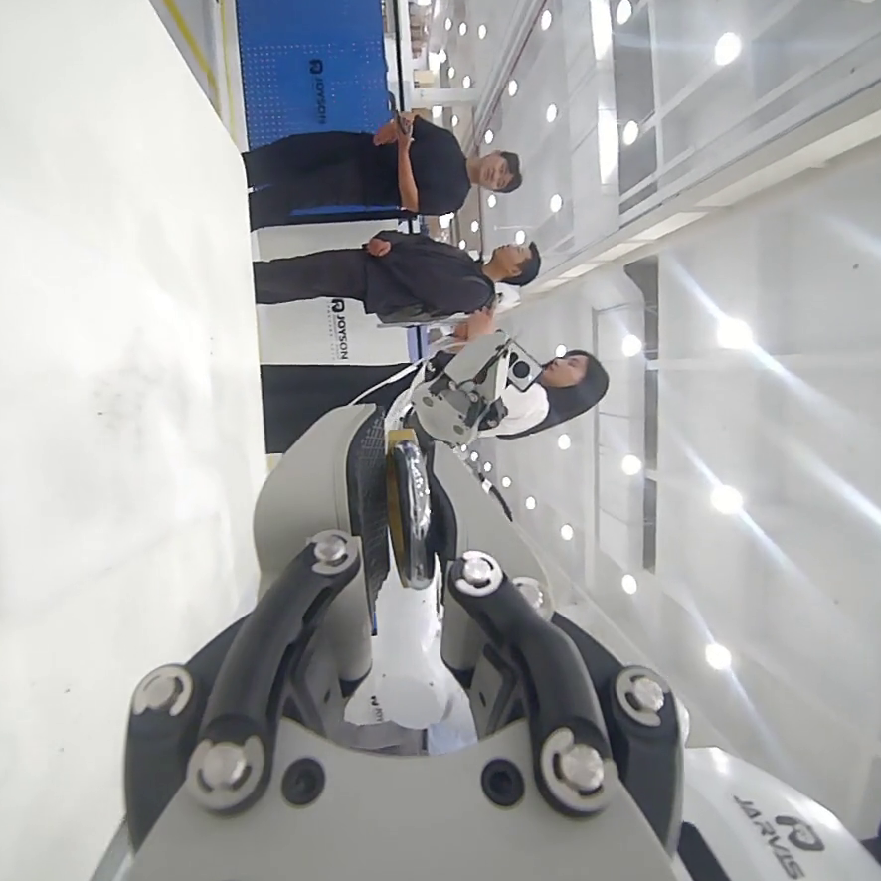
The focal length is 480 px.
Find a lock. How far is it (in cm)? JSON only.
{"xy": [406, 513], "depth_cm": 11.8}
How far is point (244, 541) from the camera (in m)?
0.613
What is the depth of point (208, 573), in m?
0.472
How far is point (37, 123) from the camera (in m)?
0.240
